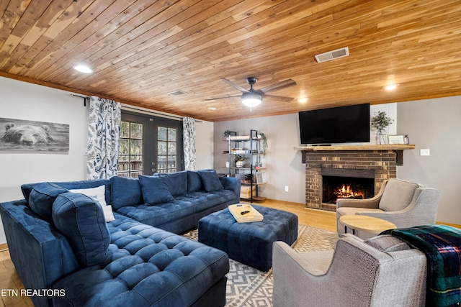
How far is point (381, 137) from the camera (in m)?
3.994
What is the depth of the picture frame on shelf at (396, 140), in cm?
380.9
